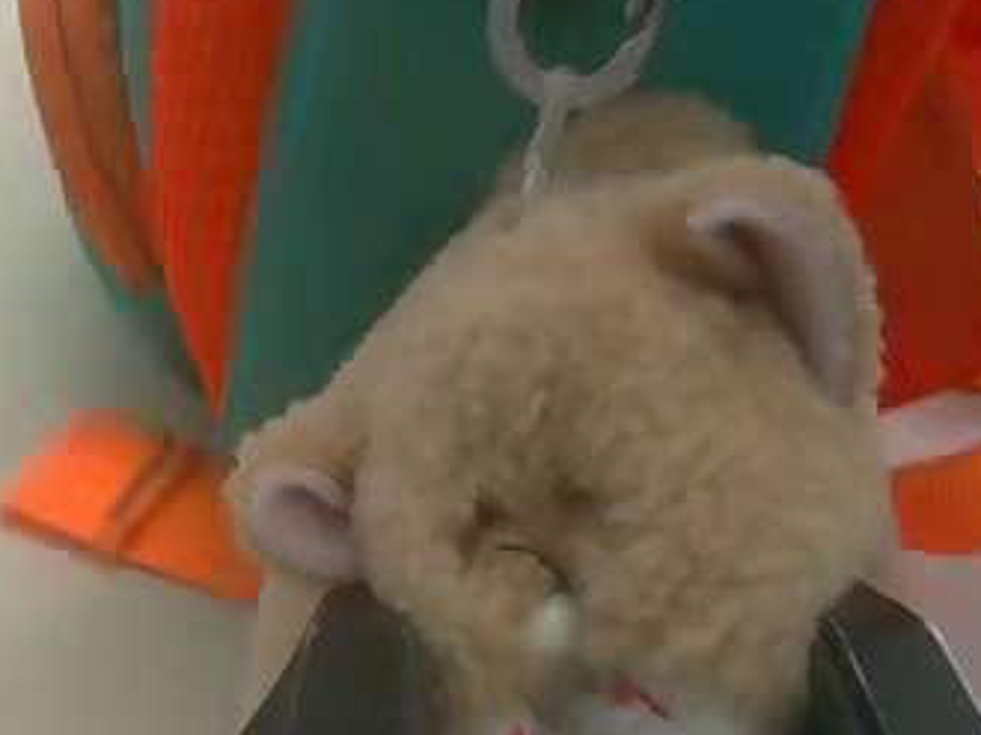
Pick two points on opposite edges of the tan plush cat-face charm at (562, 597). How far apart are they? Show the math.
Physical size ≈ 4.0 cm
Edge pixels: (253, 546), (813, 639)
Apparent size = √((813 - 253)² + (639 - 546)²) = 568 px
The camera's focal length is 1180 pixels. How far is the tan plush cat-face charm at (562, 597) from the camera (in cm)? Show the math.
Depth = focal length · physical size / apparent size = 1180 · 4.0 / 568 = 8.3 cm
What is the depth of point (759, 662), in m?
0.072
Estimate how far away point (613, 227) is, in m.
0.080
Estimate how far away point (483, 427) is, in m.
0.077
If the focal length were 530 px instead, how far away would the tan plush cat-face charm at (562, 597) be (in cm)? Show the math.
Depth = focal length · physical size / apparent size = 530 · 4.0 / 568 = 3.7 cm
